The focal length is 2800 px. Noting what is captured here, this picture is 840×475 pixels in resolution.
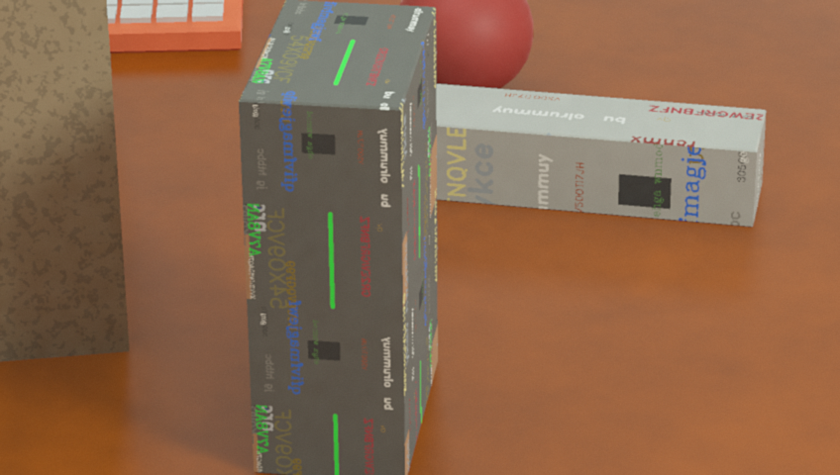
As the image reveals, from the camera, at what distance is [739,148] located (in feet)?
4.211

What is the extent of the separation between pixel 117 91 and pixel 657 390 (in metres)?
0.394

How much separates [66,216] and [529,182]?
9.68 inches

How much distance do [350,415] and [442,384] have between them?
0.088 metres

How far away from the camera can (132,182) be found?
1.346m

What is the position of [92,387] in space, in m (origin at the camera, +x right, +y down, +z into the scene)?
(-0.138, 0.063, 1.178)

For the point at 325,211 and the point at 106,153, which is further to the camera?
the point at 106,153

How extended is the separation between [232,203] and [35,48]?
0.214 meters

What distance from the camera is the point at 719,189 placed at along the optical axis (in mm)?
1294

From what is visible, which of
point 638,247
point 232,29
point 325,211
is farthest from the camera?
point 232,29

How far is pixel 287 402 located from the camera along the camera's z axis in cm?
109.9

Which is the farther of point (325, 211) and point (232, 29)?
point (232, 29)

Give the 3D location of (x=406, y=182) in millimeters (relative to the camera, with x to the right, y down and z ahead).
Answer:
(-5, -21, 1060)

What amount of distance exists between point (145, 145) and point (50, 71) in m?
0.245

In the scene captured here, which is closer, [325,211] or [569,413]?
[325,211]

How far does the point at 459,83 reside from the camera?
4.600 ft

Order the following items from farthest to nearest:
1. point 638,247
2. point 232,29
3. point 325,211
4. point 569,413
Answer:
point 232,29, point 638,247, point 569,413, point 325,211

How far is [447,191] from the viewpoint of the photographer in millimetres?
1324

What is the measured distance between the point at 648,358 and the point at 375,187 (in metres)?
0.198

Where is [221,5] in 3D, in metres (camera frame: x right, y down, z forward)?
(-0.106, -0.124, 1.493)

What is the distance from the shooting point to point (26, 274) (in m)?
1.180

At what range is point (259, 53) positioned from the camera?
4.851ft

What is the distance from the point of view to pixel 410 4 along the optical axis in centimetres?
140.4
